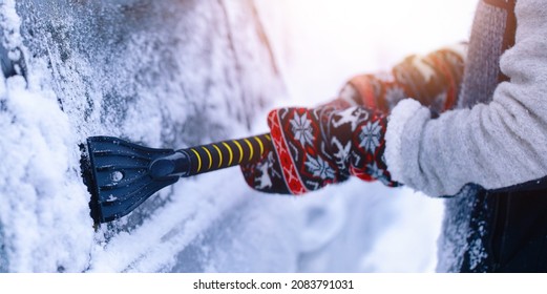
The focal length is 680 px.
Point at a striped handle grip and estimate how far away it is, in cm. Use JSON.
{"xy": [226, 153], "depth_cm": 81.4}
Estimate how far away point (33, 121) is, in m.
0.637
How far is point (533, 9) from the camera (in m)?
0.723
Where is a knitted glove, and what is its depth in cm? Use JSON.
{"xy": [320, 149], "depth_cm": 85.0}
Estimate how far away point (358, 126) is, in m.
0.834
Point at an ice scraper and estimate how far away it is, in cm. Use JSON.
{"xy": [152, 168], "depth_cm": 74.0}
